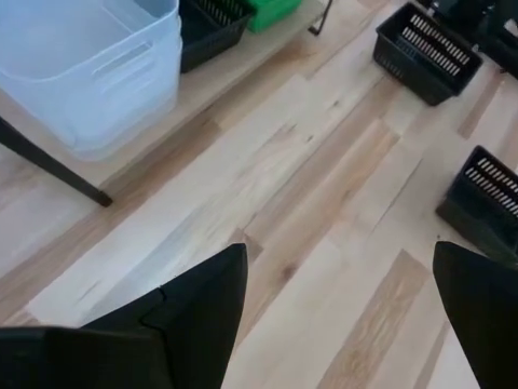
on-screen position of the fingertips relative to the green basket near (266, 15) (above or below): below
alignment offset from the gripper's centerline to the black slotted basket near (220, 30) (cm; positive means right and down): [-10.8, -9.8]
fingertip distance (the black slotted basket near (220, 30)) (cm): 35.6
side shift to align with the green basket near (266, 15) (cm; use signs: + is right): -6.4
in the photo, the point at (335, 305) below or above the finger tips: below
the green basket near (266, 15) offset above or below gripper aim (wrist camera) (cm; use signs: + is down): -12.1
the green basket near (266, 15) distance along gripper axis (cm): 38.4
